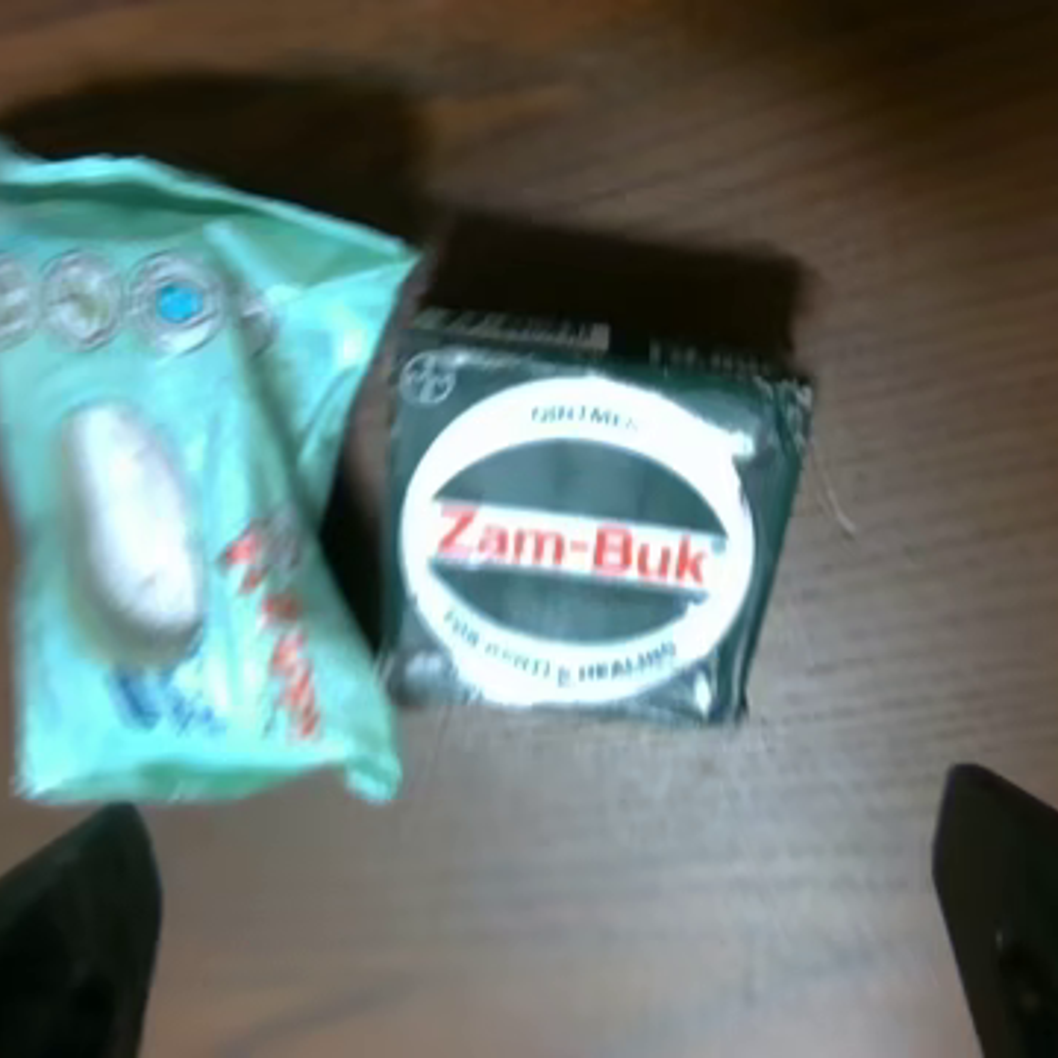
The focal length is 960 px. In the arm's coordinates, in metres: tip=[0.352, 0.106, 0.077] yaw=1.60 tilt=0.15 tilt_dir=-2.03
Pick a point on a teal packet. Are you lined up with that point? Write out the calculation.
Teal packet: pixel (174, 304)
Where the gripper would land: (578, 603)
Gap right in the image ~ -0.060 m
Gap up in the image ~ 0.048 m
Image right, in the arm's axes = (cos(yaw), sin(yaw)) = (cos(1.60), sin(1.60)) = (-0.029, 1.000)
Image up, in the arm's axes = (-sin(yaw), cos(yaw)) = (-1.000, -0.029)
Move = gap right * image right + gap up * image up = -0.060 * (-0.029, 1.000) + 0.048 * (-1.000, -0.029) = (-0.046, -0.061) m
New position = tip + move = (0.352, 0.106) + (-0.046, -0.061) = (0.306, 0.045) m
Distance to move = sqrt((-0.046)**2 + (-0.061)**2) = 0.076 m
Lined up (within 0.02 m)? 0.076 >= 0.02, so no
